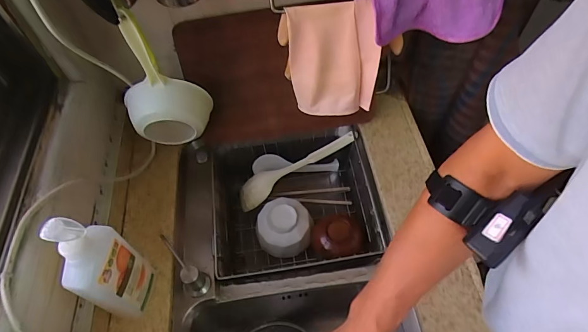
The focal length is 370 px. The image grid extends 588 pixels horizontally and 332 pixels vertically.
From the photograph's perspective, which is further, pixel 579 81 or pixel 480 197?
pixel 480 197

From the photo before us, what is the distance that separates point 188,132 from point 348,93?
286 mm

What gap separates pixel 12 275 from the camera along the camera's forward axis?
16.83 inches

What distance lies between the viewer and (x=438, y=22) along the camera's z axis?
53.5 centimetres

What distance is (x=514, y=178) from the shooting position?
34.2 centimetres

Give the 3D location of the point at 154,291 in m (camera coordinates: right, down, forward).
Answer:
(-0.224, 0.202, 0.591)

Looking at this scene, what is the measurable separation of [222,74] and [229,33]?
7.6cm

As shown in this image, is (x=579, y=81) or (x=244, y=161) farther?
(x=244, y=161)

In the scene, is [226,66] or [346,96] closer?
[346,96]

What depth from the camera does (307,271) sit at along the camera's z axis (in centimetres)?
63.4

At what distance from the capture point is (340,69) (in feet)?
1.948

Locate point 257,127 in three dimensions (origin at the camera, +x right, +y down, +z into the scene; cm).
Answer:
(-7.4, -7.8, 75.0)

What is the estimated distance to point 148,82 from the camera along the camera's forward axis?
23.22 inches

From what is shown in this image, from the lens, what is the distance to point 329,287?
2.063ft

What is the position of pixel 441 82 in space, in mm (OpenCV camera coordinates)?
(287, -164, 718)

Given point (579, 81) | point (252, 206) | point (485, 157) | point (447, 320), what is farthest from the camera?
point (252, 206)

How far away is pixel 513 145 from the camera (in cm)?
30.6

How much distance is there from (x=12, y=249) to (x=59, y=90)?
0.268 m

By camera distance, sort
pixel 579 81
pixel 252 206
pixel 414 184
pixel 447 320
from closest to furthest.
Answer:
pixel 579 81 → pixel 447 320 → pixel 414 184 → pixel 252 206

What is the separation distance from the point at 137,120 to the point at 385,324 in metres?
0.492

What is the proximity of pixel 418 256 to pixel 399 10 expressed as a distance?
13.35 inches

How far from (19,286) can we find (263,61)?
511mm

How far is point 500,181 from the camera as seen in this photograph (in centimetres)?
35.0
